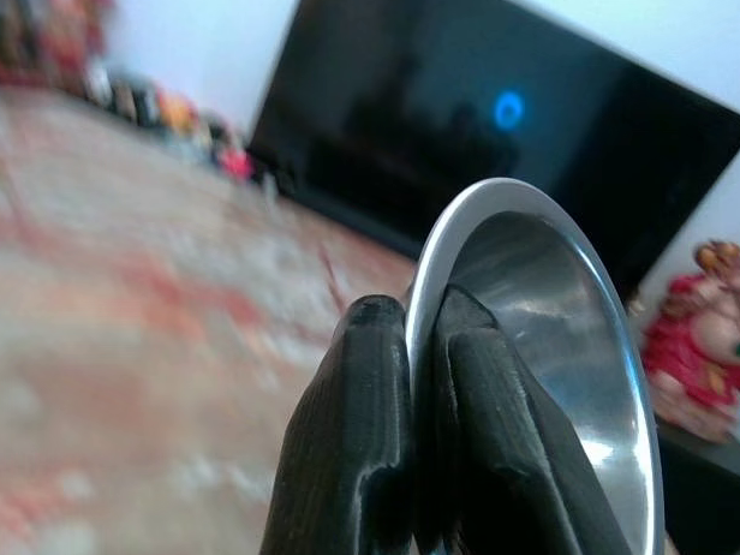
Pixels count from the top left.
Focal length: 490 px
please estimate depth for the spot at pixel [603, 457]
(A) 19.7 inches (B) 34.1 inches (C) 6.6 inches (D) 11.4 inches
(C)
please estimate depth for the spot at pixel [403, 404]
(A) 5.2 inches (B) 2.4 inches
(B)
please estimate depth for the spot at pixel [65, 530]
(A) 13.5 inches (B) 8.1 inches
(B)
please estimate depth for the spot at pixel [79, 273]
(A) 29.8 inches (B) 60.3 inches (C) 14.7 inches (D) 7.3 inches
(C)
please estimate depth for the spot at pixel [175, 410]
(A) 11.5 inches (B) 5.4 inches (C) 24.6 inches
(A)
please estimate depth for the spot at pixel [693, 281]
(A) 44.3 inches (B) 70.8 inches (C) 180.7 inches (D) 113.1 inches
(A)
